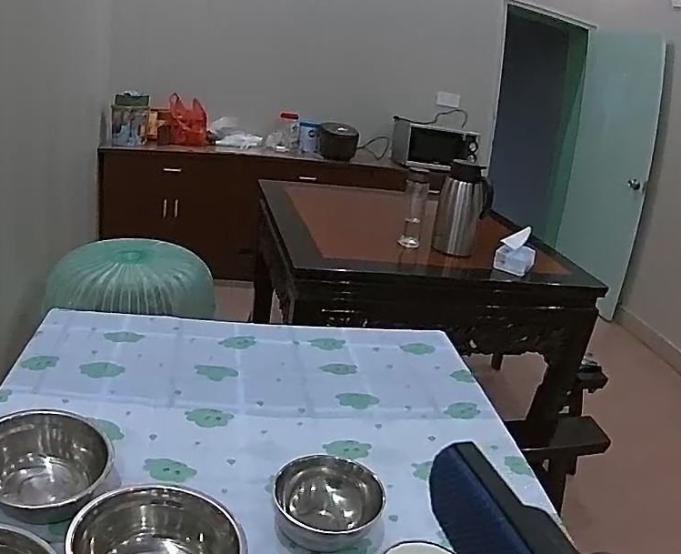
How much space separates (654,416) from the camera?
251.2cm

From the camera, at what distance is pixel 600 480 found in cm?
199.2

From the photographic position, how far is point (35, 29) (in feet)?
4.880

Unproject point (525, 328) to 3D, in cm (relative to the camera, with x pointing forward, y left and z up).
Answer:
(154.3, -54.0, -14.3)

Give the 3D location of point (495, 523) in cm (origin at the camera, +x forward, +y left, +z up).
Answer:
(9.6, -3.1, -4.5)

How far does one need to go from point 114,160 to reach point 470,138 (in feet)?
7.056

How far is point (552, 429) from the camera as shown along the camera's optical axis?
5.073 ft

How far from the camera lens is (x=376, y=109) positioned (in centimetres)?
352.1

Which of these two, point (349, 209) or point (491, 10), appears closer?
point (349, 209)

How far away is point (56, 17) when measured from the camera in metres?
1.716

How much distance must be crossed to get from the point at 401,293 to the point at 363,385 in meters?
0.508

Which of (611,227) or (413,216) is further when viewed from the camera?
(611,227)

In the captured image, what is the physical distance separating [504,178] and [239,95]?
2.090m

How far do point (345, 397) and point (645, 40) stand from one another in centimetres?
362.6

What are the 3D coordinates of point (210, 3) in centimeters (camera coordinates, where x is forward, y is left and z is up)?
(303.4, 70.9, 166.9)

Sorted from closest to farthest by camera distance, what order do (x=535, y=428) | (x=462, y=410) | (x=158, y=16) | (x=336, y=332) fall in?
1. (x=462, y=410)
2. (x=336, y=332)
3. (x=535, y=428)
4. (x=158, y=16)

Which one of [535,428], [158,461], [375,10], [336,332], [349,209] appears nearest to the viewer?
[158,461]

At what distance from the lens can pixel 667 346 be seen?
317.3 cm

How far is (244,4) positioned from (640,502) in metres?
3.314

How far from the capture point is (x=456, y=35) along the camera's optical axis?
3.482 metres

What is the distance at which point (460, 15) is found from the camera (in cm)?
344.6

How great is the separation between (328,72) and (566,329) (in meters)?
2.401

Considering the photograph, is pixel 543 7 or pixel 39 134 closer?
pixel 39 134
